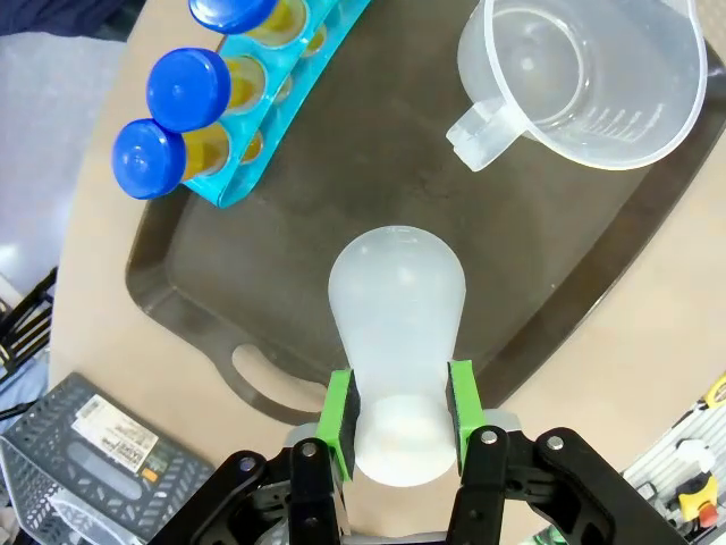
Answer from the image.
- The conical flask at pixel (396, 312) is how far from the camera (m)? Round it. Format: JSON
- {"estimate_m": 0.18}
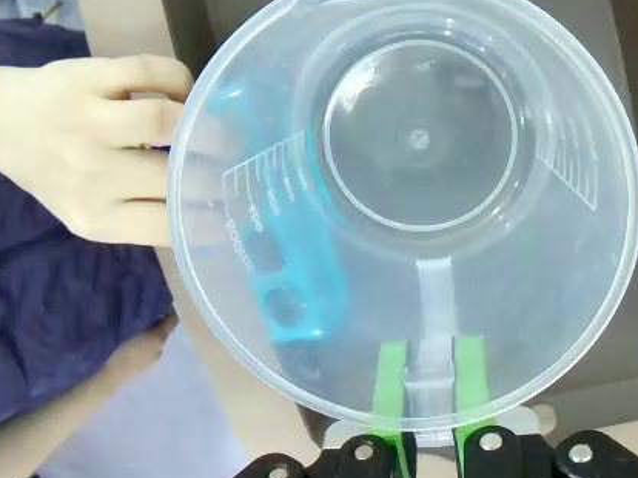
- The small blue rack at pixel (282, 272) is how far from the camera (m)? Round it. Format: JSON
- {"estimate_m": 0.14}
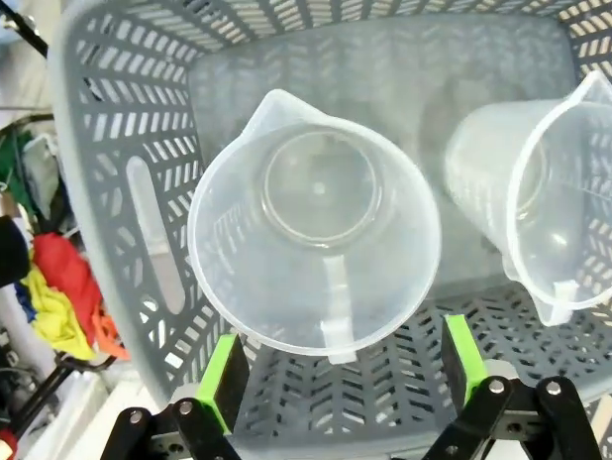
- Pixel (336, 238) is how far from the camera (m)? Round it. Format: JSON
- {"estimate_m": 0.25}
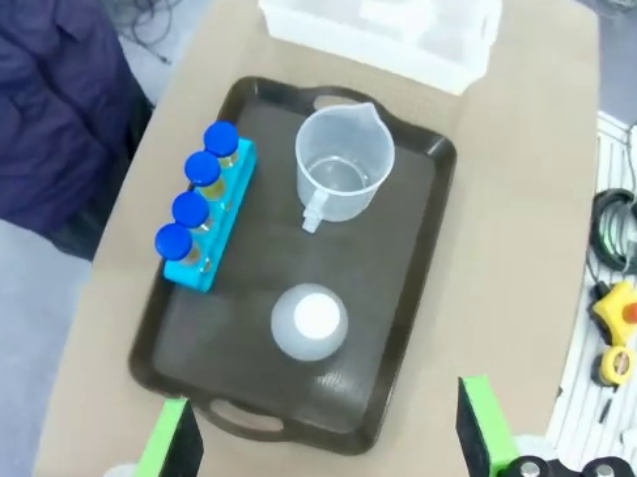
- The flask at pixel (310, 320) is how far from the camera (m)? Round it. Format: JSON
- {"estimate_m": 0.39}
